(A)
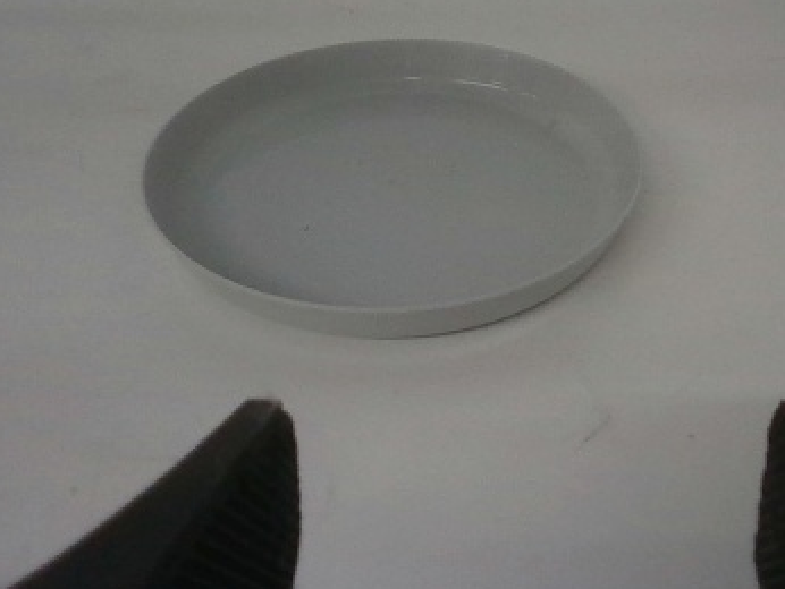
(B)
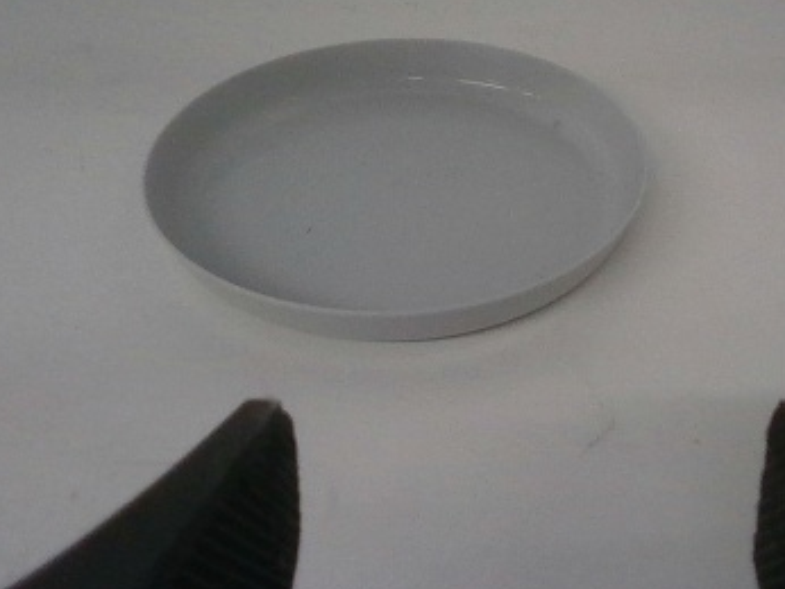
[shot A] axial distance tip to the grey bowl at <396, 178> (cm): 28.7
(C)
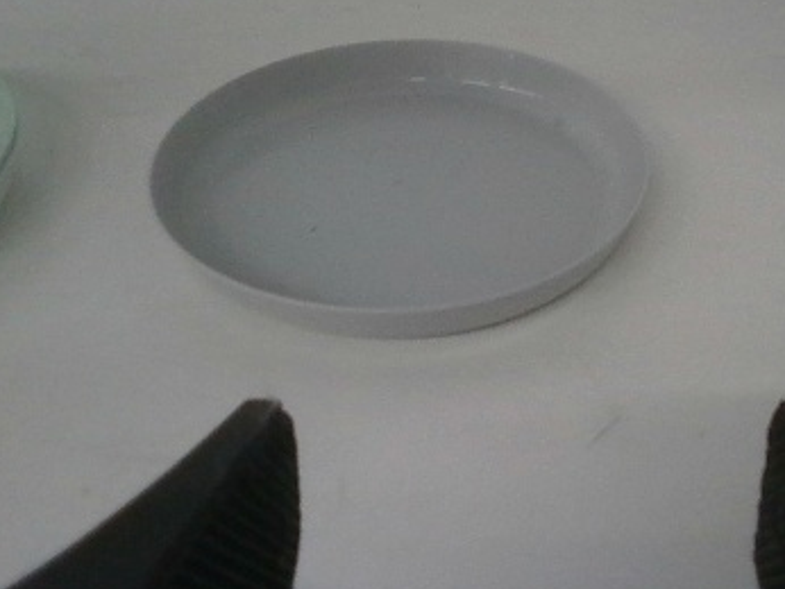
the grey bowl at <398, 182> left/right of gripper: left
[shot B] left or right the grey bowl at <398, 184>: left
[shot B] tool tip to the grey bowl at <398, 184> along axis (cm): 28.3
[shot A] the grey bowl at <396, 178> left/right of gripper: left
